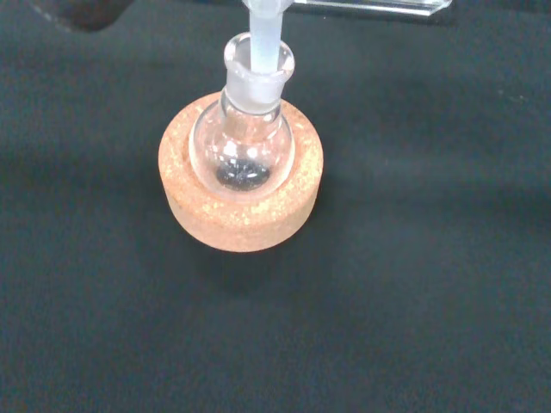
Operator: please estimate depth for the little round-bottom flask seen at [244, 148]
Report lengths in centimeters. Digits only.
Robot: 23.6
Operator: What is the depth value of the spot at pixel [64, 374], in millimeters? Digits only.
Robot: 230
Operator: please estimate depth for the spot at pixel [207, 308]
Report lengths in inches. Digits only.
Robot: 9.7
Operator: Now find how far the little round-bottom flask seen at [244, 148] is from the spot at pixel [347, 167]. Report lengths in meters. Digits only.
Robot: 0.073
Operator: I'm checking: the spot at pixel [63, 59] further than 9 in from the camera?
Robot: Yes.
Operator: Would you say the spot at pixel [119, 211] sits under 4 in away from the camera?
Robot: No.
